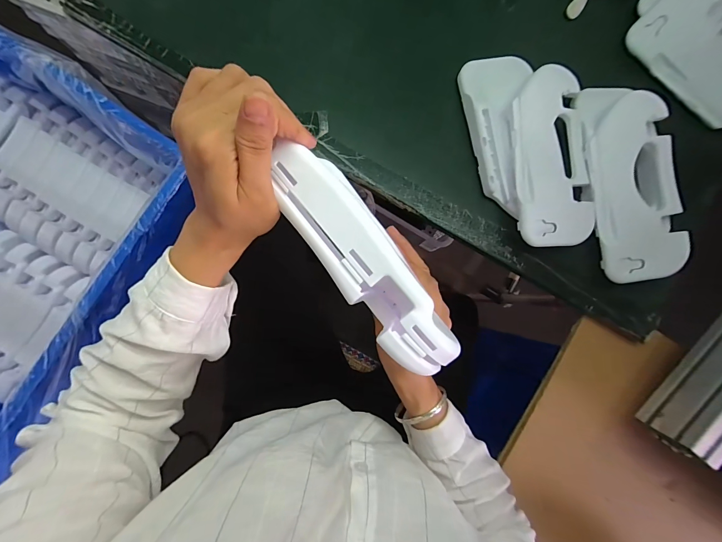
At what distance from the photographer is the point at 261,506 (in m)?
0.207

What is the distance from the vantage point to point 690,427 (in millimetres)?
470

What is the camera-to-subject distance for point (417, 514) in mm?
235

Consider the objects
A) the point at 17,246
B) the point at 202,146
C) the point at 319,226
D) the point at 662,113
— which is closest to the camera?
the point at 202,146

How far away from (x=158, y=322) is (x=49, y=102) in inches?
29.69

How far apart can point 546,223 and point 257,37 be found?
0.537 m

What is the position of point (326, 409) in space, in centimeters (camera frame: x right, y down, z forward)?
(-3.9, 16.0, 37.2)

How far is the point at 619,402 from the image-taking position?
53.4 cm

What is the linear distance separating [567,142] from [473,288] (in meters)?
0.907

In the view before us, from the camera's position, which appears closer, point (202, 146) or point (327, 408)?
point (202, 146)

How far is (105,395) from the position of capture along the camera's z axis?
0.250 m

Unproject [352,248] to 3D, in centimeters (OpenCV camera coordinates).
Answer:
(-0.5, -1.4, 20.2)

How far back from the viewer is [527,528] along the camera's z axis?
1.080ft

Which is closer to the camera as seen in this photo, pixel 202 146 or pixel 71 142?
pixel 202 146

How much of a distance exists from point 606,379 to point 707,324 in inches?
6.62

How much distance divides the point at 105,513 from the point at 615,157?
68.5 centimetres

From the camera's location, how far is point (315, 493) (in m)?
0.223

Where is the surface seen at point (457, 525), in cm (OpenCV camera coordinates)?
(7.1, 18.7, 23.7)

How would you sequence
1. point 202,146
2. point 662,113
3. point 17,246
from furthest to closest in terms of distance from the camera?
1. point 17,246
2. point 662,113
3. point 202,146

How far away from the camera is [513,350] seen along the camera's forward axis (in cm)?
94.8

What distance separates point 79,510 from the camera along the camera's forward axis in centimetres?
19.4

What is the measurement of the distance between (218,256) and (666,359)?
2.226ft
